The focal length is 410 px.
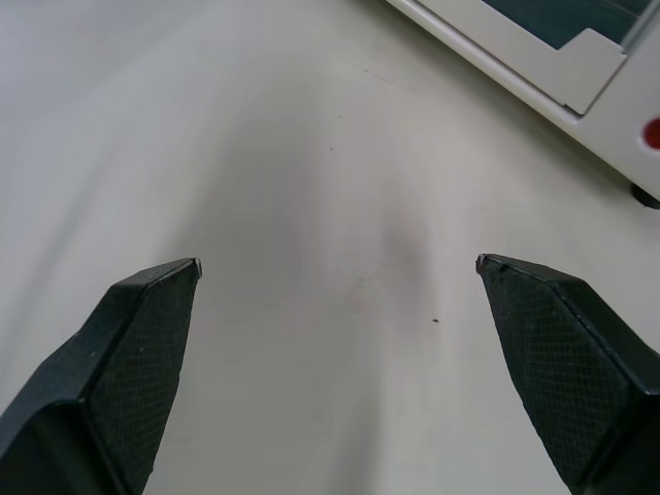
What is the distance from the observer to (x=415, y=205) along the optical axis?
17.3 cm

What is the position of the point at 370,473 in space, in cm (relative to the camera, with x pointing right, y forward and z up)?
(1.3, 11.8, -6.6)

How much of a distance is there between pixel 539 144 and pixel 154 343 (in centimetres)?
19.8

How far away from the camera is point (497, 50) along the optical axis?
179 millimetres

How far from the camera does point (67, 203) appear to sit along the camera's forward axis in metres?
0.152

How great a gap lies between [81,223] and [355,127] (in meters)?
0.122

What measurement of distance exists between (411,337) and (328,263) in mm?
41

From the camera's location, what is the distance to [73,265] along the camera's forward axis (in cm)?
13.9

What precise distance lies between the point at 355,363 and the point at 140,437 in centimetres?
8.1

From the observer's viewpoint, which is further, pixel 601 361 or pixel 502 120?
pixel 502 120

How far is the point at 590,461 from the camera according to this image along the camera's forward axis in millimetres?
63

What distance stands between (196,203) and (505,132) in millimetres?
151

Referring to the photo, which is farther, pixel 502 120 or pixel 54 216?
pixel 502 120

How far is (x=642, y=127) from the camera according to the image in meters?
0.154

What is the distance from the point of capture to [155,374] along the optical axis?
0.073m

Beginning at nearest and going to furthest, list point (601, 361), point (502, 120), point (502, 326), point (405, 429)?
point (601, 361) → point (502, 326) → point (405, 429) → point (502, 120)

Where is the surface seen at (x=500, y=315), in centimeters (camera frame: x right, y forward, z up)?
(4.0, 9.3, -1.6)

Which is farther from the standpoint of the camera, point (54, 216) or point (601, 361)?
point (54, 216)

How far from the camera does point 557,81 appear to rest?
16.9 centimetres

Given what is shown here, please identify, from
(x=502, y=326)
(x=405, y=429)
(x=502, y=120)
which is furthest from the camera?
(x=502, y=120)

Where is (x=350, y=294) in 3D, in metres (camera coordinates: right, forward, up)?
(0.009, 0.150, -0.017)

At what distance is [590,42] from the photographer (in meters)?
0.155
